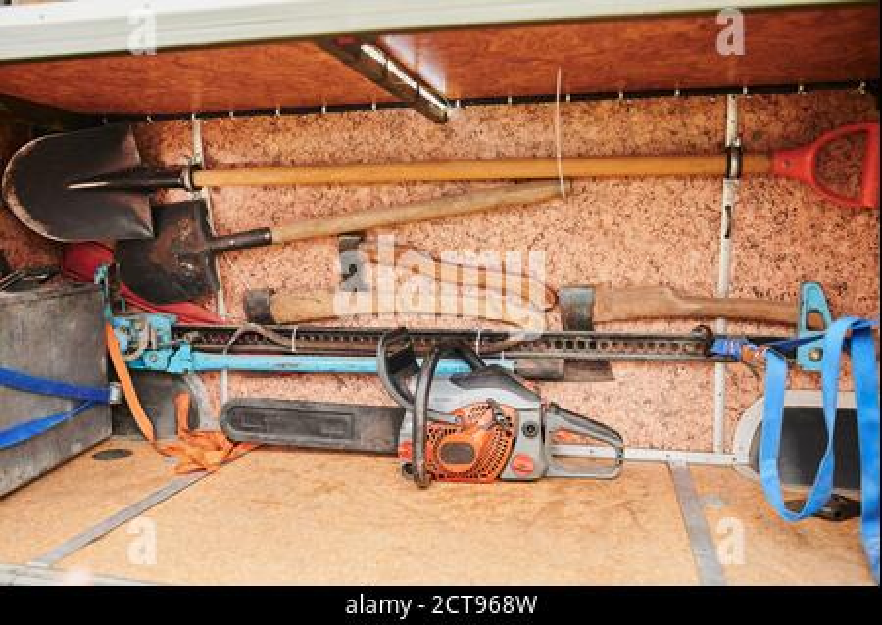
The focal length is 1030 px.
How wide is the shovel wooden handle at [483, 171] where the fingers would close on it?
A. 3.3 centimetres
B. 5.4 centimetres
A
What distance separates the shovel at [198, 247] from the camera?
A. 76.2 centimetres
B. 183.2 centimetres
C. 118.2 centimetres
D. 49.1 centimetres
B
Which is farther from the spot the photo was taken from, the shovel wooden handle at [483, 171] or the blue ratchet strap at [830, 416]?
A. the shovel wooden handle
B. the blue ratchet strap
A
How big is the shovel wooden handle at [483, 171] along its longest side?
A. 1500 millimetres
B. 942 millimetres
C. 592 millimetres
B
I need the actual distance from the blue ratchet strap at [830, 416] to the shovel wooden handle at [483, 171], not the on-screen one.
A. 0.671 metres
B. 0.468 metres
A
